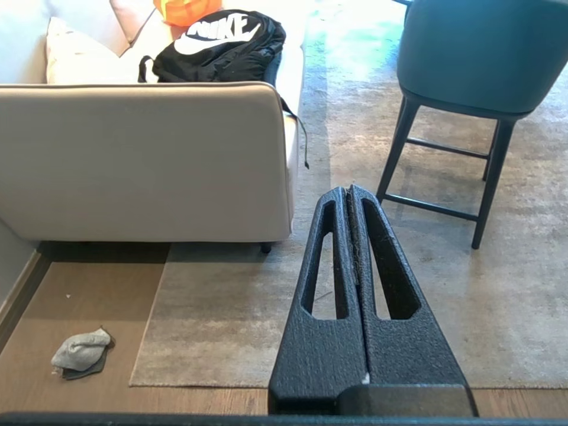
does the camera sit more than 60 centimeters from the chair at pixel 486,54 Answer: yes
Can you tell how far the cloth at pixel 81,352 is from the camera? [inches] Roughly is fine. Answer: 42 inches
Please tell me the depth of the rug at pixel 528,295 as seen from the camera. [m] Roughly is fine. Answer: 1.14 meters
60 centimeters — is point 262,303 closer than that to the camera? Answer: no
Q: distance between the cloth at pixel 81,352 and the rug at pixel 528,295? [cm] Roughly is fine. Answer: 133 centimeters
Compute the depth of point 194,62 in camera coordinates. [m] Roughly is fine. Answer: 1.19 meters
